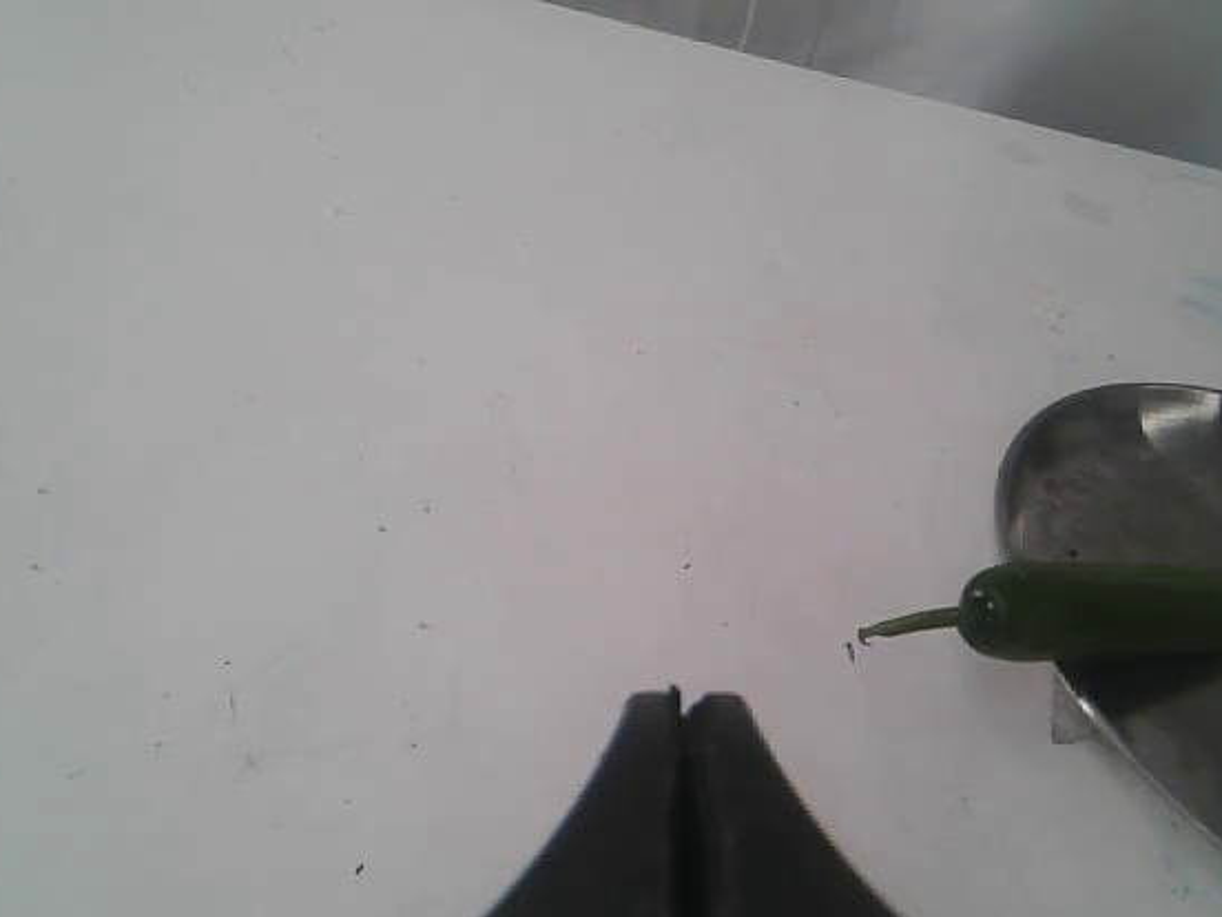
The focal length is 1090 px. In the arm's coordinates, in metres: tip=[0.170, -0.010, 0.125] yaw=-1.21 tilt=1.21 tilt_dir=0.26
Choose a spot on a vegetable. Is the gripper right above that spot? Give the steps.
Vegetable: pixel (1119, 610)
Going straight down, the gripper lands: below the image
Offset right in the image ≈ 0.165 m
Offset up in the image ≈ 0.151 m
Image right, in the arm's axes = (cos(yaw), sin(yaw)) = (cos(-1.21), sin(-1.21)) = (0.353, -0.936)
Image up, in the arm's axes = (-sin(yaw), cos(yaw)) = (0.936, 0.353)
Move = offset right × image right + offset up × image up = 0.165 × (0.353, -0.936) + 0.151 × (0.936, 0.353) = (0.200, -0.101) m
New position = tip + move = (0.170, -0.010) + (0.200, -0.101) = (0.370, -0.111) m
Distance to move = √(0.200² + (-0.101)²) = 0.224 m
Lined up (within 0.02 m)? 0.224 ≥ 0.02, so no
